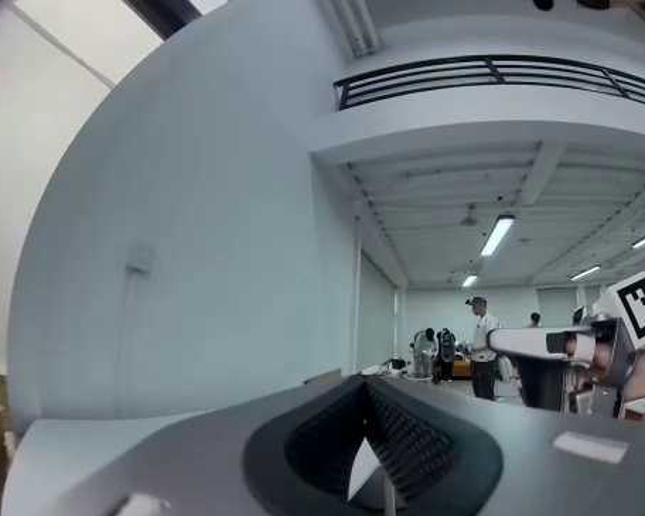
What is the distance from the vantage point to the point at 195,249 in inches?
32.76

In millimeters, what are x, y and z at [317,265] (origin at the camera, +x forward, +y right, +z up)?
(1708, -41, -56)

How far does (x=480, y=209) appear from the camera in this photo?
2.265 metres

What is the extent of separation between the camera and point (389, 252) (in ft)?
12.242

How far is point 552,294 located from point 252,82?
304.10 inches

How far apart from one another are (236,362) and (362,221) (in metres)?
2.236

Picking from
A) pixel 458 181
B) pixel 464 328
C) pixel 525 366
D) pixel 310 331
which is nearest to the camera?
pixel 525 366

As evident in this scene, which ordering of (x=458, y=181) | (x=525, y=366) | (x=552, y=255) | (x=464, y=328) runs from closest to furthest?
(x=525, y=366), (x=458, y=181), (x=552, y=255), (x=464, y=328)

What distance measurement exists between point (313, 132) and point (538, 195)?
7.820 ft

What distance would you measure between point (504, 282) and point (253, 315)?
20.896 ft

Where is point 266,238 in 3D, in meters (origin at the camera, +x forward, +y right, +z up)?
(1.214, -0.316, 0.112)

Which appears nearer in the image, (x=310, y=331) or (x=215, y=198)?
(x=215, y=198)

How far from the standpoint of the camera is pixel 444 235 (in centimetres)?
313.3

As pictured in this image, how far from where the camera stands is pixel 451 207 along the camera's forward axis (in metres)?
2.429

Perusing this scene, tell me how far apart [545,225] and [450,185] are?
1.955m

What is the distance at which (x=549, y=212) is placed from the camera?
1916 millimetres

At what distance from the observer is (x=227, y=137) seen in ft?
3.203

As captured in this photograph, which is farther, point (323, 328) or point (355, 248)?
point (355, 248)

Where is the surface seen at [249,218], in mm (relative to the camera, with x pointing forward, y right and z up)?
(1113, -382, 206)

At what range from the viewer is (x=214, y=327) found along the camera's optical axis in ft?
2.825

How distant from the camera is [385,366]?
3961 millimetres

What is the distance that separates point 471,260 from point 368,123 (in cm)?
380.8

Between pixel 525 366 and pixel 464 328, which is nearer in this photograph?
pixel 525 366
